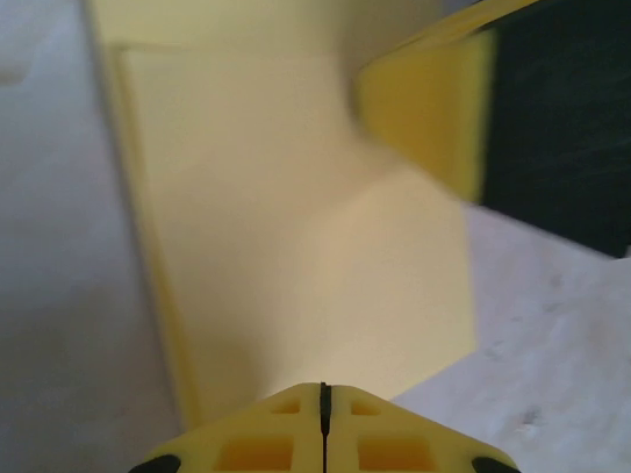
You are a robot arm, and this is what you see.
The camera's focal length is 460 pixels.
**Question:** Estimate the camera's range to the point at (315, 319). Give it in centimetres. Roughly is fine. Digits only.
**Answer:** 12

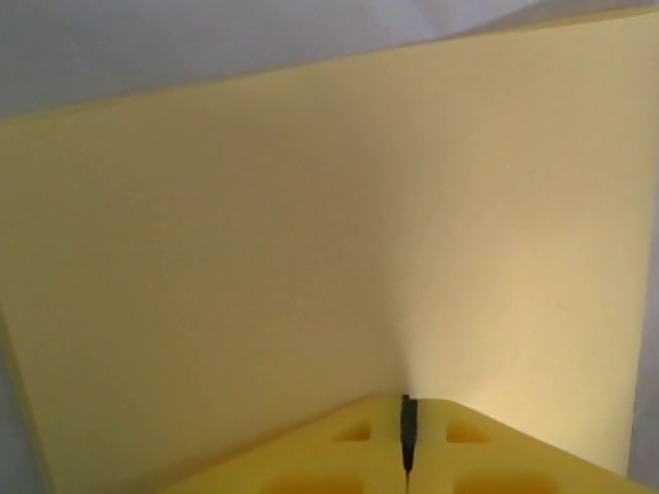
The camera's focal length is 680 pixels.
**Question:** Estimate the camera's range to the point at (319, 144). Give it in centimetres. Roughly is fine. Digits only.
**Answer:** 7

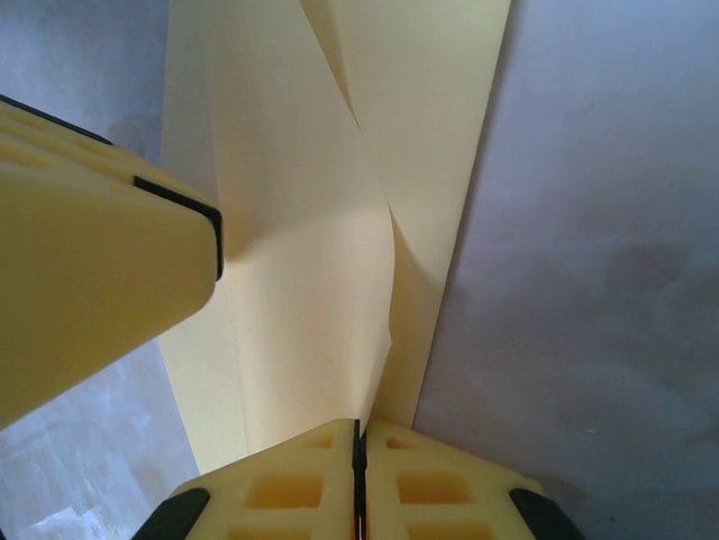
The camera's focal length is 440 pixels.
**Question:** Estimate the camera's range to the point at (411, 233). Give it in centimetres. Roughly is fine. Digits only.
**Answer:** 8

